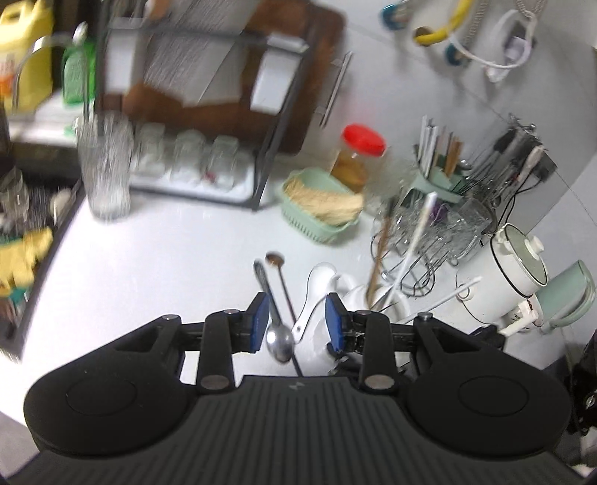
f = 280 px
Q1. camera to the desk at <168, 254> distance pls
A1. 39.4 cm

Q2. The point at <298, 201>: less than 79 cm from camera?
A2. Yes

Q3. distance camera the point at <484, 54>
A3. 41.5 cm

Q4. Tell me the distance between the camera and the point at <483, 130>.
A4. 57.3 cm

Q5. At what distance from the camera does the point at <253, 182> appear?
A5. 52.9 cm

Q6. What's the range from the camera to the point at <112, 322>?
A6. 29.6 cm

